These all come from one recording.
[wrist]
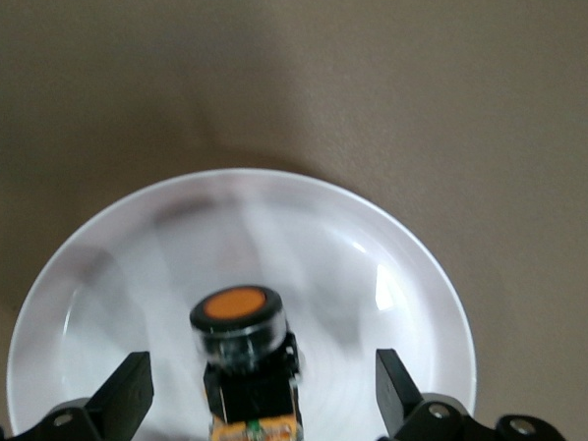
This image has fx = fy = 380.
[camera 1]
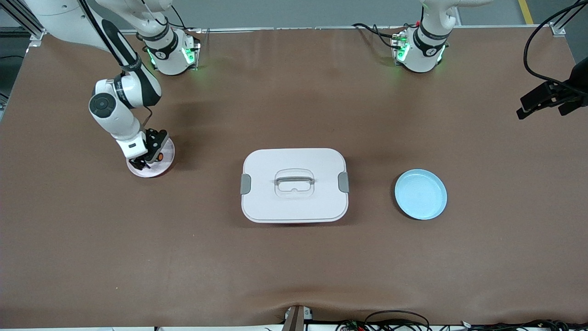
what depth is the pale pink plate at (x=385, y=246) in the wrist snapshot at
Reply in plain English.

About 5.9 in from the camera.

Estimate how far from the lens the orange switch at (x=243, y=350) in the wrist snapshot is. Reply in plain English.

Estimated at 5.0 in.

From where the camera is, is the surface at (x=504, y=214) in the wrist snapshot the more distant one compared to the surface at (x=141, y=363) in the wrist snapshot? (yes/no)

yes

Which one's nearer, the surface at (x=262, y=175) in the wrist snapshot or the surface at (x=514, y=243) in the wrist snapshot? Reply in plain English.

It's the surface at (x=262, y=175) in the wrist snapshot.

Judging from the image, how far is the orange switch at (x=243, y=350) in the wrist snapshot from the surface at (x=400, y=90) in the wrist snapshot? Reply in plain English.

The distance is about 4.5 in.

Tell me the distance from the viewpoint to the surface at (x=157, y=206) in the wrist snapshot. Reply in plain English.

Estimated at 5.5 in.

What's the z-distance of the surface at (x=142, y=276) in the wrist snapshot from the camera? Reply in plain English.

5.9 in from the camera.

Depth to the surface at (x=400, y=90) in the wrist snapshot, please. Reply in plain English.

Roughly 5.9 in.

